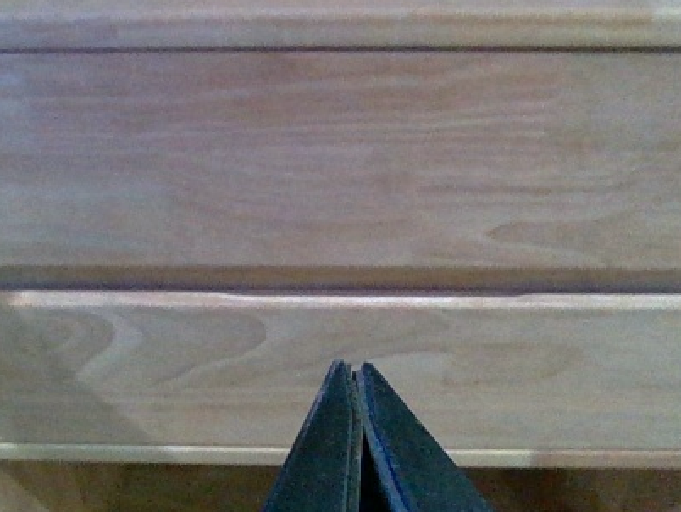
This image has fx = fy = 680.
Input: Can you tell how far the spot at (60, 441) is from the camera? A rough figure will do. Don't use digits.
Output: Fifty centimetres.
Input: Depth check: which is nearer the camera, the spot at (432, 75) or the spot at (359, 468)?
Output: The spot at (359, 468).
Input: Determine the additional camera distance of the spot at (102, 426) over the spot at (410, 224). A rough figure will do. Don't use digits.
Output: Ten centimetres.
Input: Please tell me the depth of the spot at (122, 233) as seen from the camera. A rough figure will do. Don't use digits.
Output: Thirty-nine centimetres.
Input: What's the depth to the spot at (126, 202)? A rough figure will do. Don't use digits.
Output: Thirty-seven centimetres.
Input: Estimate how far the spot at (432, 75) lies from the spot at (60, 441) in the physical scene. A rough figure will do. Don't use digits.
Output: Thirty-eight centimetres.
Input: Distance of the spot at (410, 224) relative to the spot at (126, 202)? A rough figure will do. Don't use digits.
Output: Sixteen centimetres.
